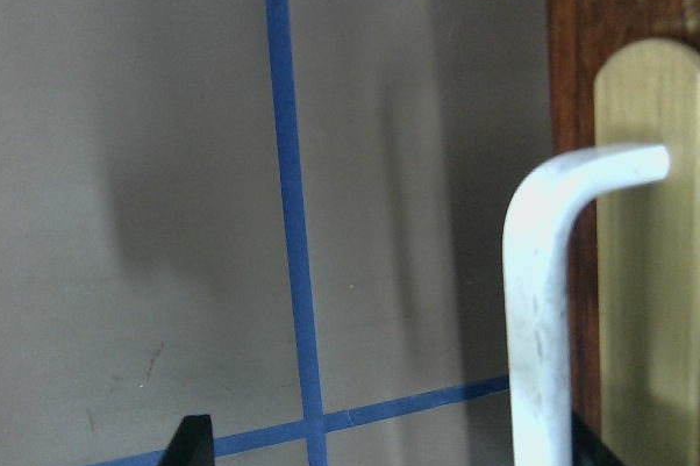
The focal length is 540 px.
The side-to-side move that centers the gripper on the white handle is 38 mm to the right.
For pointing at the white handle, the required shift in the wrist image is up.
